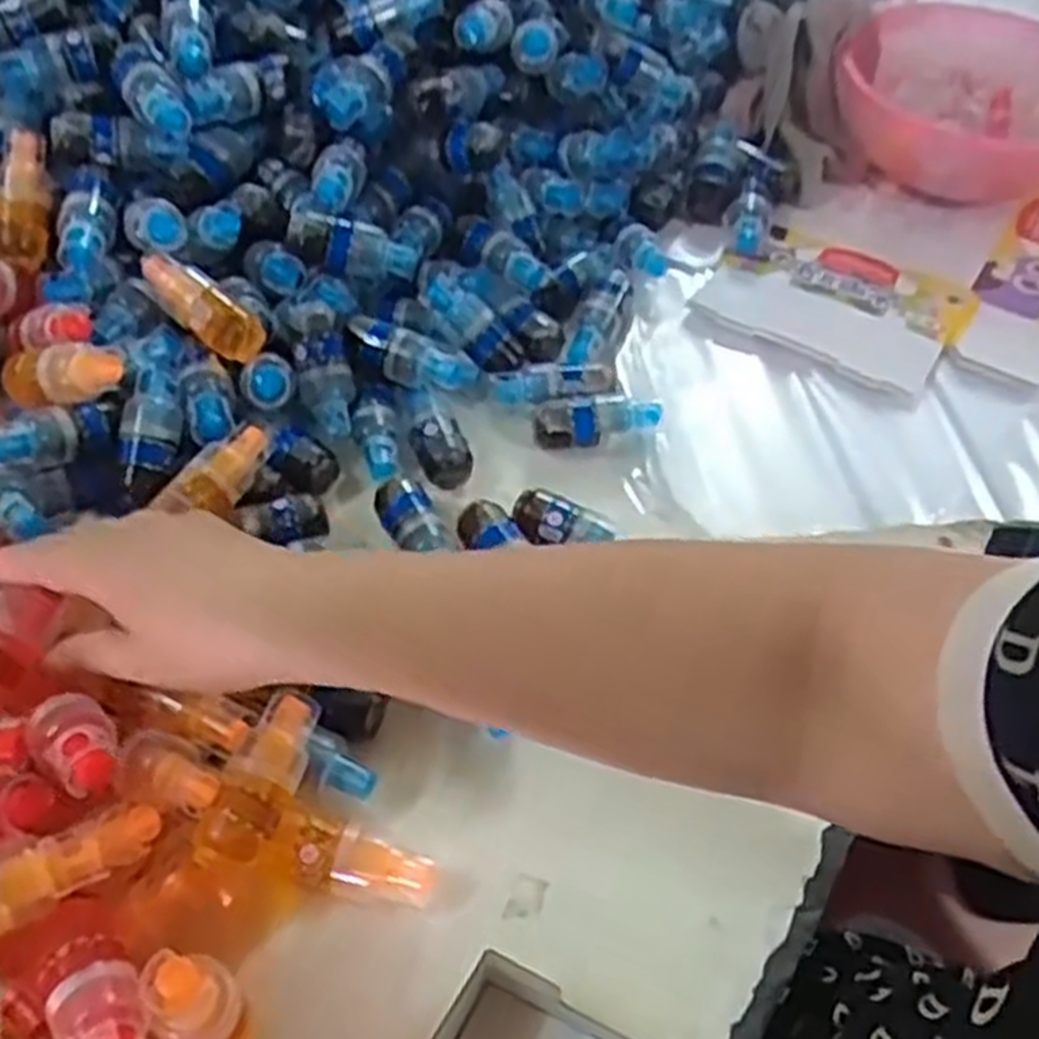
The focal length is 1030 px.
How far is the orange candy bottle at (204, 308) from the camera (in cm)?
59.4
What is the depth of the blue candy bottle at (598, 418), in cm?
62.6
